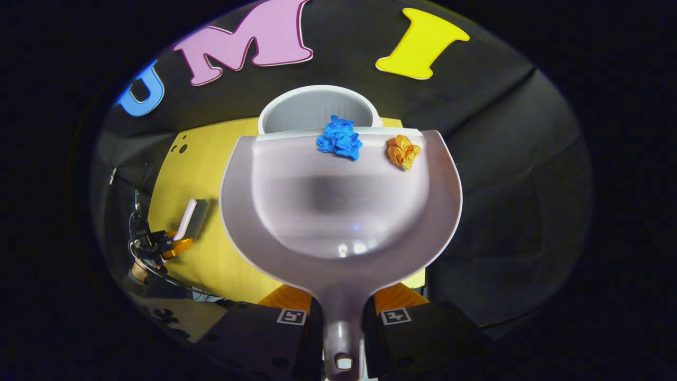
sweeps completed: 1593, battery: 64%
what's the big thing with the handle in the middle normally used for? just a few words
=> collecting swept-up dirt
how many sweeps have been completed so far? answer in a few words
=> 1593 sweeps
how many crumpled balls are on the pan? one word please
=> two
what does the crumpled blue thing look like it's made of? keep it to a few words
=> crumpled paper or tissue
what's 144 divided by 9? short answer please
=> it's 16
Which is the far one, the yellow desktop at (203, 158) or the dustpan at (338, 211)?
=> yellow desktop
